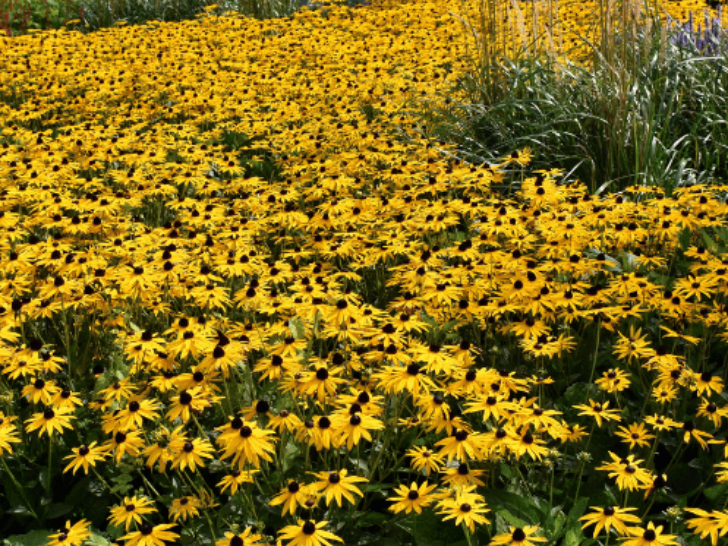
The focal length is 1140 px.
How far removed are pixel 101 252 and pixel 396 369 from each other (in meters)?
1.33

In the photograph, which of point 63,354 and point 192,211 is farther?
point 192,211

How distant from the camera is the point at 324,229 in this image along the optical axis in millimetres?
4179

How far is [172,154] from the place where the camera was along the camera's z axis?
6087 millimetres

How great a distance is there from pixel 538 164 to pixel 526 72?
2.33 ft

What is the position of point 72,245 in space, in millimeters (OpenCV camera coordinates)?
(-1005, -96, 3911)

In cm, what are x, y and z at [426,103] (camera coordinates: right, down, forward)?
(33, -89, 599)

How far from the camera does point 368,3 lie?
430 inches

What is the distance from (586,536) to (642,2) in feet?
10.2

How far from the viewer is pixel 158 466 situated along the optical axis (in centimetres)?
289

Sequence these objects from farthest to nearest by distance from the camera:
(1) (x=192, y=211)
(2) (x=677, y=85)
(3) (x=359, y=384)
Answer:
(2) (x=677, y=85)
(1) (x=192, y=211)
(3) (x=359, y=384)

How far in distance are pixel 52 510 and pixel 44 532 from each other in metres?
0.12

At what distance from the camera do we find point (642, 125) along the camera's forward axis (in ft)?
17.0

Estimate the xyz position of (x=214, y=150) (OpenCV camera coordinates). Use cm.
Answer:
(-73, -60, 553)

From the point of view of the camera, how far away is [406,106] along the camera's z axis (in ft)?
19.6

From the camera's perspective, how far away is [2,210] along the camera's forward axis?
4.23m

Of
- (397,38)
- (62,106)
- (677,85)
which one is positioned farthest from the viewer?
(397,38)

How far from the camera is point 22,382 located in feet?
11.5

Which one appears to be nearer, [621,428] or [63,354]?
[621,428]

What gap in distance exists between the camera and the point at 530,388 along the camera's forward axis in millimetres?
3515

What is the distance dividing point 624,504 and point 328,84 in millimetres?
3831

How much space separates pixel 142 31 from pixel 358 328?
6427 mm

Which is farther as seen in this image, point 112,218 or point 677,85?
point 677,85
